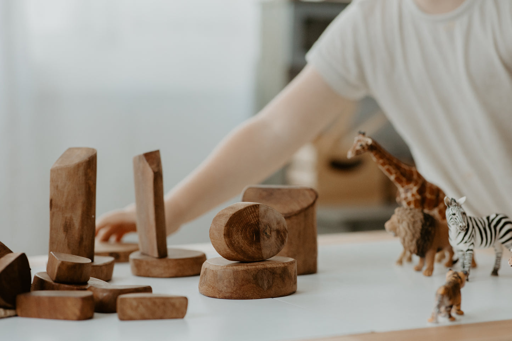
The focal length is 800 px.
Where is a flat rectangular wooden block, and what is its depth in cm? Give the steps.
Pixel: (56, 305)
Opposite edges: (16, 305), (94, 305)
Apparent size = 94 - 16 = 78 px
True size ~ 7.0 cm
Depth = focal length * true size / apparent size = 800 * 7.0 / 78 = 71.8 cm
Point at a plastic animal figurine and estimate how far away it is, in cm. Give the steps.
Pixel: (420, 236)
Opposite edges: (394, 209), (449, 266)
Apparent size = sqrt((449 - 394)**2 + (266 - 209)**2) = 79 px
True size ~ 9.4 cm
Depth = focal length * true size / apparent size = 800 * 9.4 / 79 = 95.2 cm
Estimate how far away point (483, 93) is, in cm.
121.9
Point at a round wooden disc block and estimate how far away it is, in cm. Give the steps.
Pixel: (248, 278)
Opposite edges: (199, 280), (296, 276)
Apparent size = sqrt((296 - 199)**2 + (280 - 276)**2) = 97 px
True size ~ 9.7 cm
Depth = focal length * true size / apparent size = 800 * 9.7 / 97 = 80.0 cm
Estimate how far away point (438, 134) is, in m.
1.289
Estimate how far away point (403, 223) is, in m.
0.963
